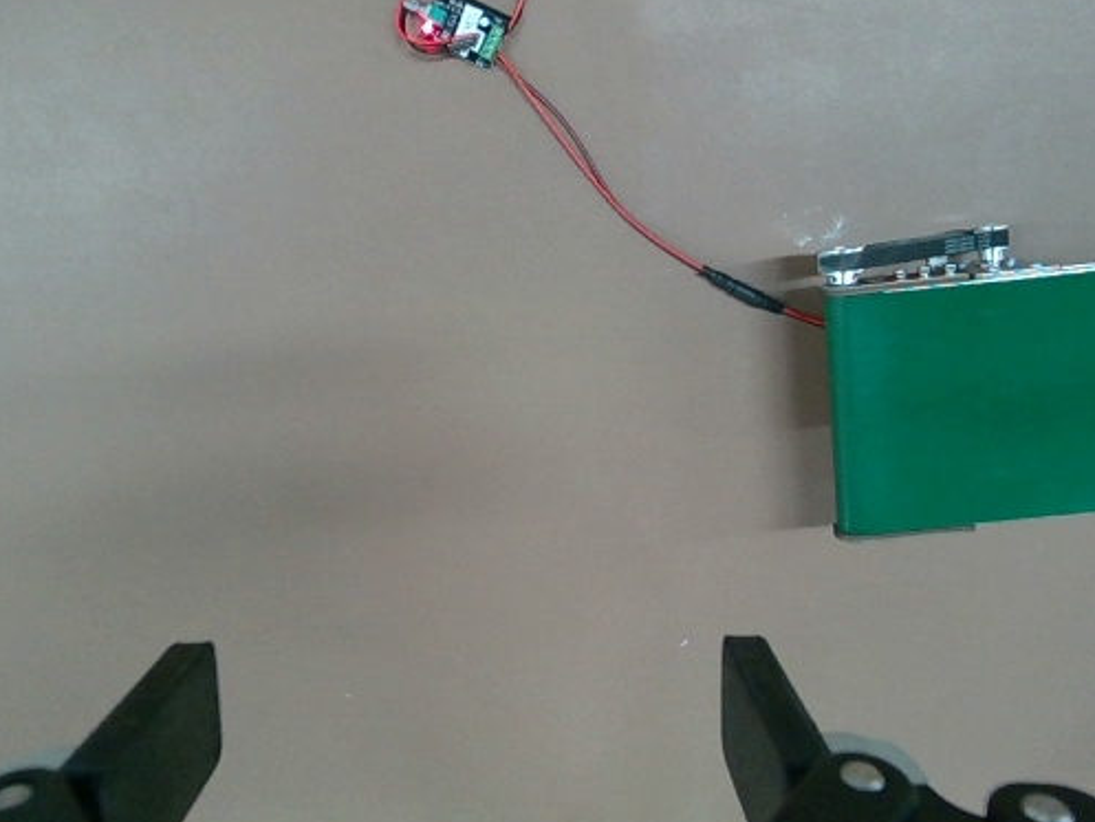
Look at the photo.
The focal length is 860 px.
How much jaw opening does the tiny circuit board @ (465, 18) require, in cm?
Around 3.5 cm
